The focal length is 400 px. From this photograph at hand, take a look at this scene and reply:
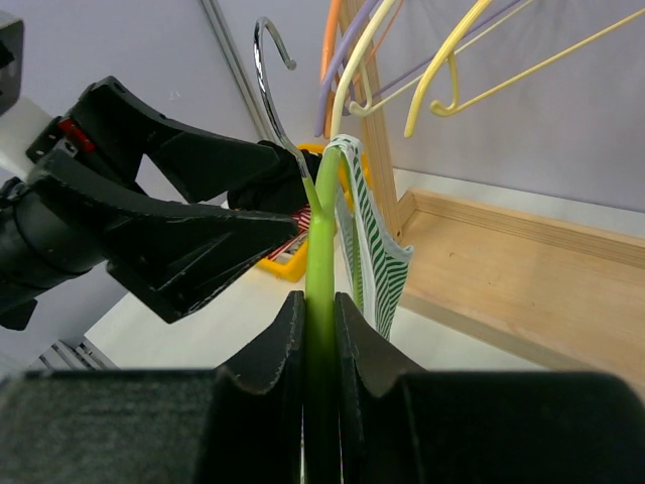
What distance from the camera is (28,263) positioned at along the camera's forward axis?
0.706 feet

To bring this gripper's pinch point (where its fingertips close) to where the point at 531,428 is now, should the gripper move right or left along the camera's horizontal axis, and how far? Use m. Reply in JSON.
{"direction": "right", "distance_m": 0.018}

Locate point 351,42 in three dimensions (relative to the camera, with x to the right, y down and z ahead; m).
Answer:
(0.023, -0.190, 0.366)

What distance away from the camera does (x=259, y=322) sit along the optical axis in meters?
0.743

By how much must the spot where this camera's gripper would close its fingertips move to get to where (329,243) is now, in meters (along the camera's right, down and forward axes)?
(0.003, -0.021, 0.021)

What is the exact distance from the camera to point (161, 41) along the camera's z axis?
85.0 centimetres

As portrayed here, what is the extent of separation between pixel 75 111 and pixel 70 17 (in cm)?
68.5

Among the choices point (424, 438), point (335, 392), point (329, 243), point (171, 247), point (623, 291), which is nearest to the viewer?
point (424, 438)

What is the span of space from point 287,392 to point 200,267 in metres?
0.158

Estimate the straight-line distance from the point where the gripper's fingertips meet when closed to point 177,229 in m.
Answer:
0.089

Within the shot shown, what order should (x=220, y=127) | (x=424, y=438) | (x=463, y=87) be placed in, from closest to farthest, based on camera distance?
(x=424, y=438), (x=463, y=87), (x=220, y=127)

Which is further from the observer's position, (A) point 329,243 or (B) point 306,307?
(A) point 329,243

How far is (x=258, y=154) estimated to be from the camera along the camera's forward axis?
289 millimetres

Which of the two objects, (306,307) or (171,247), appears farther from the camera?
(171,247)

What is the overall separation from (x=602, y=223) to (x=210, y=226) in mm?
724

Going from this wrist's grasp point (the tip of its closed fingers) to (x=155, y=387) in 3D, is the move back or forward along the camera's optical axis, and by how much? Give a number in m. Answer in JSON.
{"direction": "back", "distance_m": 0.117}

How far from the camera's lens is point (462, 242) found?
731 millimetres

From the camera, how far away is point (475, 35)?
2.062 feet

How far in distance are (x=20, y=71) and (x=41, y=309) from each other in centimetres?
79.6

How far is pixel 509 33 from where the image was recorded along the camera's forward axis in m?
0.598

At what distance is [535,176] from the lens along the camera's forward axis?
0.749m

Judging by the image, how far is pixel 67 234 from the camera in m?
0.211

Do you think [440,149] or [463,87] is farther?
[440,149]

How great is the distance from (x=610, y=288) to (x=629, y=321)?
57mm

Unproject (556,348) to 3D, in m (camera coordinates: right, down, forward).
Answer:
(0.301, 0.133, 0.511)

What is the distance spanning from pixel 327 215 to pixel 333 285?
0.043 metres

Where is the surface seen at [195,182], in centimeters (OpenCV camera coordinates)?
(-9.7, -4.8, 29.1)
